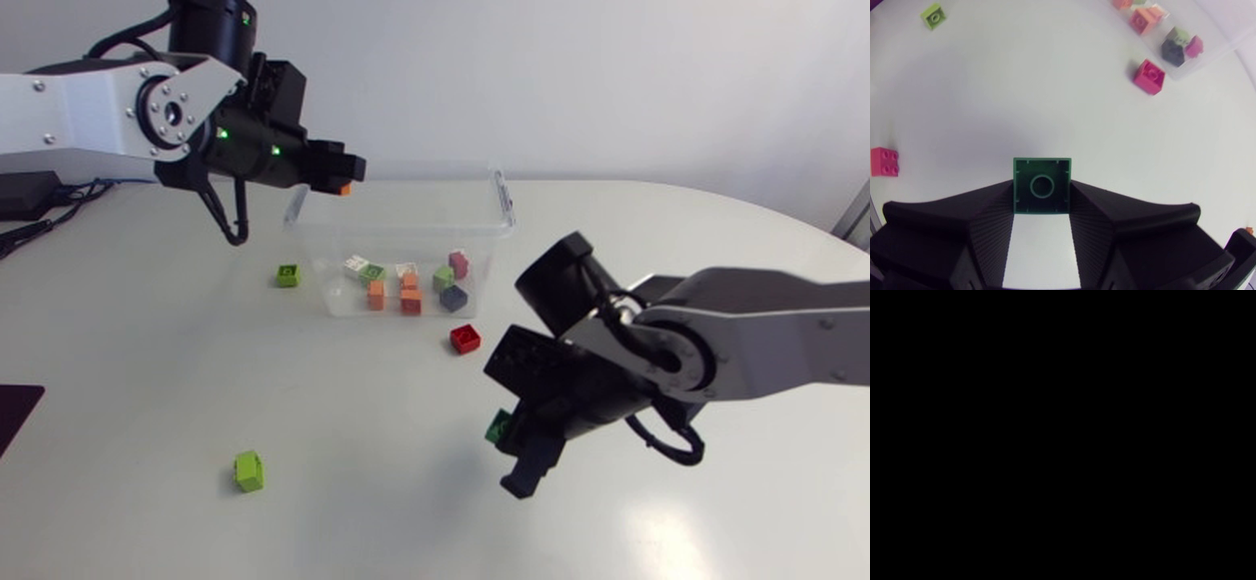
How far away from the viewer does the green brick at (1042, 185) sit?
That's 10.0 centimetres.
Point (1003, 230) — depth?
7.4 centimetres, roughly.
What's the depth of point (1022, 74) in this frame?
The depth is 18.5 centimetres.
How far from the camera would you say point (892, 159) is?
13.5 centimetres.
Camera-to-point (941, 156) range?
The depth is 15.7 centimetres.
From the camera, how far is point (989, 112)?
Roughly 17.2 centimetres.
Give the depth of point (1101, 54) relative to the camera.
It's 20.6 centimetres away.
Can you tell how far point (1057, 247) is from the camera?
Around 16.0 centimetres.
